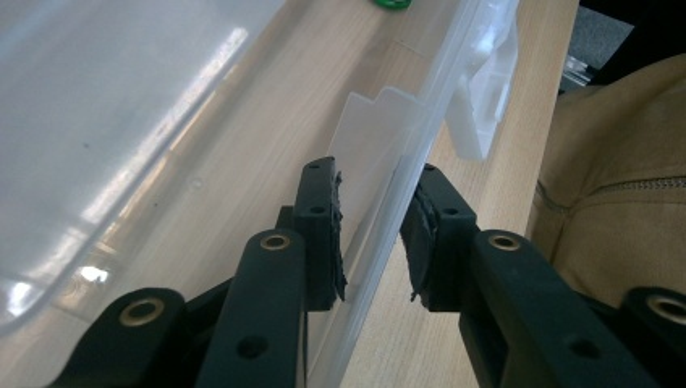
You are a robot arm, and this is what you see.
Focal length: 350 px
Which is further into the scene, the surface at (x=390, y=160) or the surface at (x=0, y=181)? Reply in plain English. The surface at (x=0, y=181) is the farther one.
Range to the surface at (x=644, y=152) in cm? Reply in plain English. Depth: 20.2 centimeters.
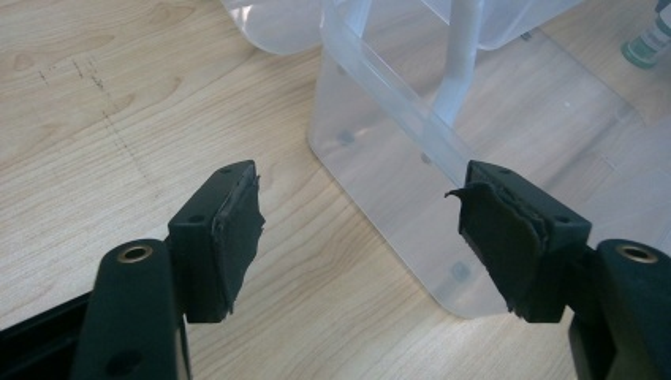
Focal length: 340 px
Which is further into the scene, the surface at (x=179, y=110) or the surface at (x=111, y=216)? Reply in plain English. The surface at (x=179, y=110) is the farther one.
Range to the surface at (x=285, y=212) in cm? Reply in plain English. Depth: 21.7 centimeters.
